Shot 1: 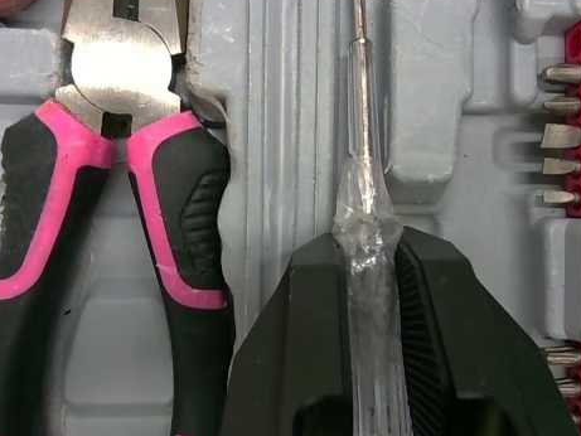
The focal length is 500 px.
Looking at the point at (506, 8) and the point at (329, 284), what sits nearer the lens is the point at (329, 284).
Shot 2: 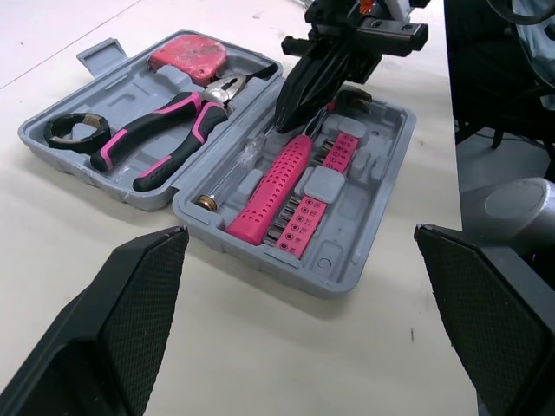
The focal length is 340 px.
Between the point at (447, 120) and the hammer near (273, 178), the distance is 21 centimeters.
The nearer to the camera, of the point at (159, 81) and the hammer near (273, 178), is the hammer near (273, 178).
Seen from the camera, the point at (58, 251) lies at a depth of 20 centimeters.
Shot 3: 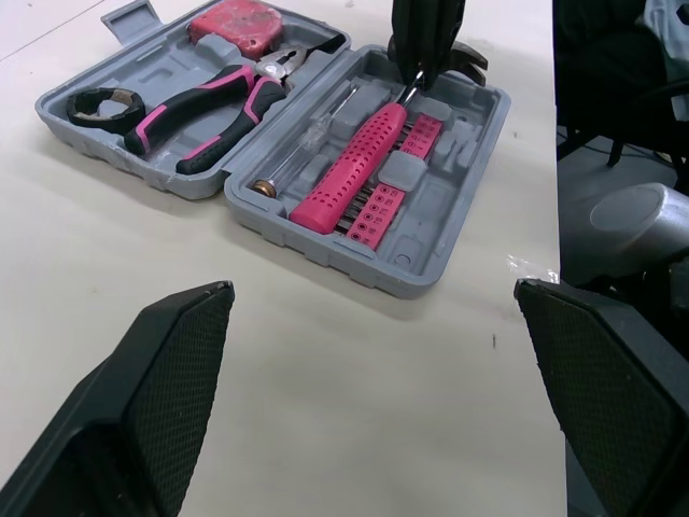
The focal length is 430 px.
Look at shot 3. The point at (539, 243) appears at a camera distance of 25 centimeters.
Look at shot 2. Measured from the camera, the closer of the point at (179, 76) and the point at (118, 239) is the point at (118, 239).
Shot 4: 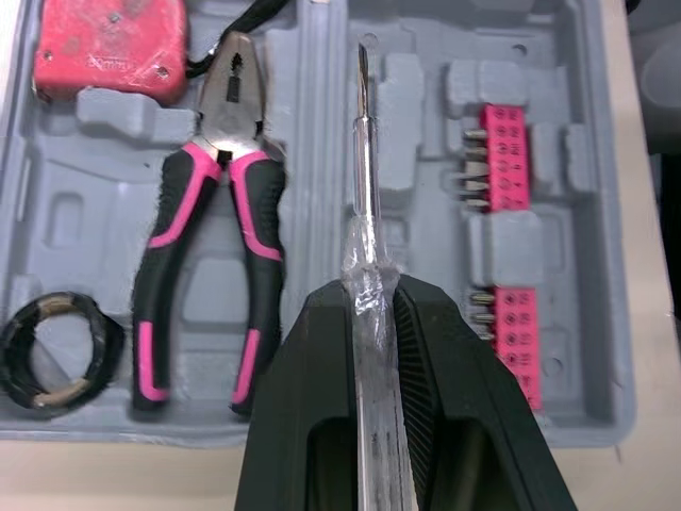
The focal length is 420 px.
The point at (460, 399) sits 6 centimeters from the camera.
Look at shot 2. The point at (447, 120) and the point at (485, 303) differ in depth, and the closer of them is the point at (485, 303).
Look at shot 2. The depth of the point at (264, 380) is 17 centimeters.
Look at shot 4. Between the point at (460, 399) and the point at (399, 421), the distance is 3 centimeters.
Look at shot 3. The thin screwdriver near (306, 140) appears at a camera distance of 25 centimeters.
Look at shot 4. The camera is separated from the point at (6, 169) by 16 centimeters.
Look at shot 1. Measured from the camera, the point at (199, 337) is 11 centimeters away.
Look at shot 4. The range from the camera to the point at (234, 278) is 17 centimeters.
